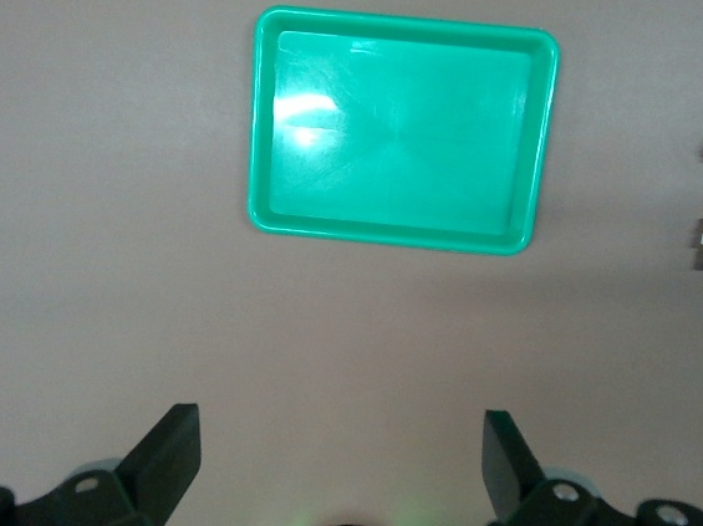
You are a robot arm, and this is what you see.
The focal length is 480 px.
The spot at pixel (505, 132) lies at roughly 55.5 cm from the camera.
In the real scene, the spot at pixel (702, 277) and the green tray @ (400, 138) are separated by 41.7 cm, point to point.
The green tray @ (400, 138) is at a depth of 56.7 cm.
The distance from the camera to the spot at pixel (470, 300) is 60.7 cm.
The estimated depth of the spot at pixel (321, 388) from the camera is 64.7 cm.
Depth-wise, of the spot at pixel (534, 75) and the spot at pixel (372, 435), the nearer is the spot at pixel (534, 75).
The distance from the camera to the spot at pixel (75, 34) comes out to 56.5 cm.
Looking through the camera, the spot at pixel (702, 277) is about 58.2 cm away.
